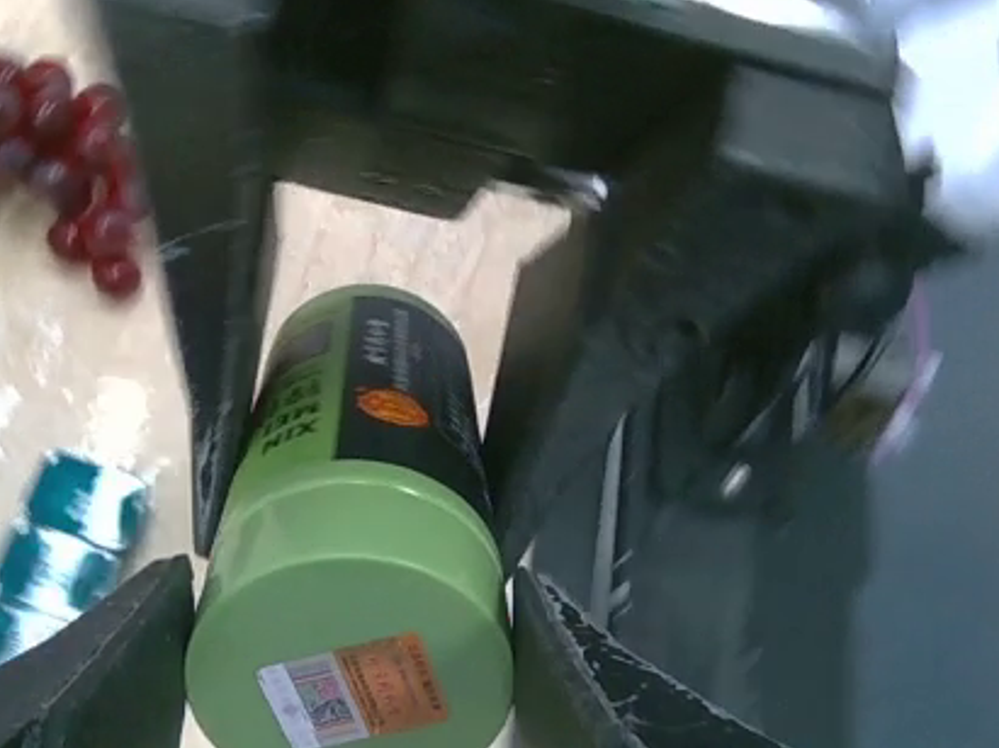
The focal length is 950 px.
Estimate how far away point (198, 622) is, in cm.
13.4
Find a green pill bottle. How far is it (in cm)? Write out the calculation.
Pixel: (348, 671)
Opposite edges: (212, 557), (490, 531)
Size in pixels = √((490 − 212)² + (557 − 531)²) = 279 px
True size ≈ 4.3 cm
Distance from the camera = focal length × true size ÷ size in pixels = 950 × 4.3 ÷ 279 = 14.6 cm
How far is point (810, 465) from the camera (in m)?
0.449
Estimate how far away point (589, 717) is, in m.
0.090
